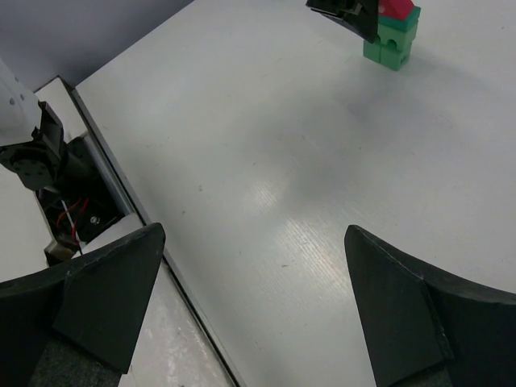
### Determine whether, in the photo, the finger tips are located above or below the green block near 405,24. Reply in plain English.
The finger tips appear below the green block near 405,24 in the photo.

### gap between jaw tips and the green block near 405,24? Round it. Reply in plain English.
The distance from the fingertips to the green block near 405,24 is 0.38 metres.

